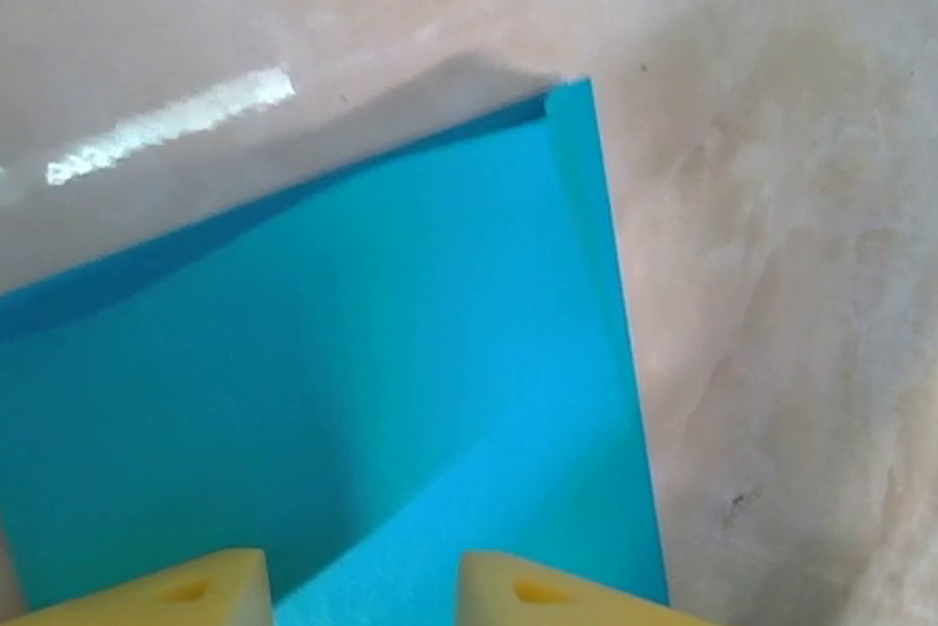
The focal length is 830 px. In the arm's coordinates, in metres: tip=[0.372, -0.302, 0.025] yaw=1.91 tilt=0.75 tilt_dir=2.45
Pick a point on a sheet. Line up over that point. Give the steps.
Sheet: pixel (328, 343)
Spot straight below the gripper: (320, 564)
Gap right in the picture: about 0.000 m
Gap up in the picture: about 0.028 m
Picture right, in the arm's axes = (cos(yaw), sin(yaw)) = (cos(1.91), sin(1.91)) = (-0.333, 0.943)
Picture up, in the arm's axes = (-sin(yaw), cos(yaw)) = (-0.943, -0.333)
Move = gap right * picture right + gap up * picture up = 0.000 * (-0.333, 0.943) + 0.028 * (-0.943, -0.333) = (-0.026, -0.009) m
New position = tip + move = (0.372, -0.302) + (-0.026, -0.009) = (0.346, -0.311) m
Length of the move = sqrt((-0.026)^2 + (-0.009)^2) = 0.028 m
Already lined up (within 0.02 m)? 0.028 >= 0.02, so no
